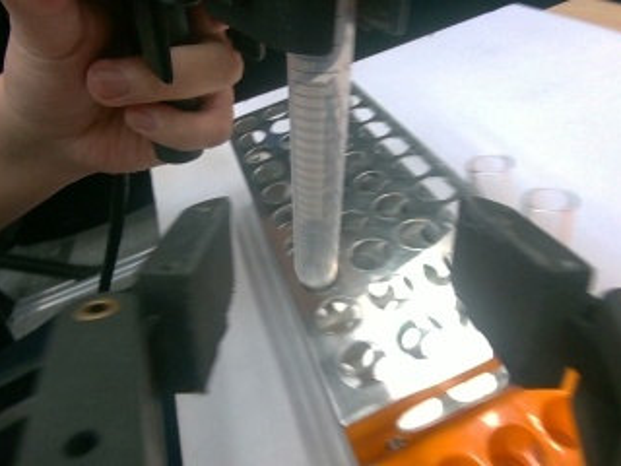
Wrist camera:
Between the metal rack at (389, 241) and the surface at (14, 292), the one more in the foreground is the metal rack at (389, 241).
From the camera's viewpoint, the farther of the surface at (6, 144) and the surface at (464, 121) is the surface at (464, 121).
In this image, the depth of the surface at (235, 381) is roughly 238 millimetres.
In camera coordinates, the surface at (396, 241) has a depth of 187 millimetres.
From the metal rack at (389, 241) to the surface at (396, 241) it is 3 millimetres.
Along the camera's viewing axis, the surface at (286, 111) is 301 millimetres out.
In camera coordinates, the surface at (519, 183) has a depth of 301 millimetres.
